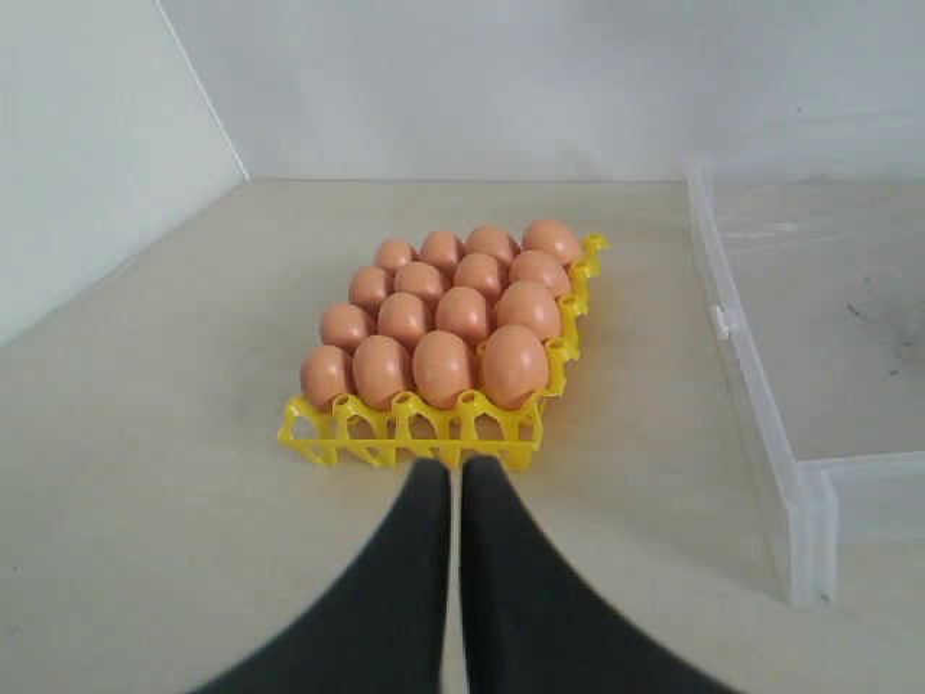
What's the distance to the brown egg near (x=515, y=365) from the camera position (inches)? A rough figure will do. 18
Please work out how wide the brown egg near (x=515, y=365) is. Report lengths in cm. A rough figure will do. 4
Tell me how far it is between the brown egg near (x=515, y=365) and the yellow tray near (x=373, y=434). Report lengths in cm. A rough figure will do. 12
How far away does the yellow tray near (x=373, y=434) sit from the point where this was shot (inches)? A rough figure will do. 20
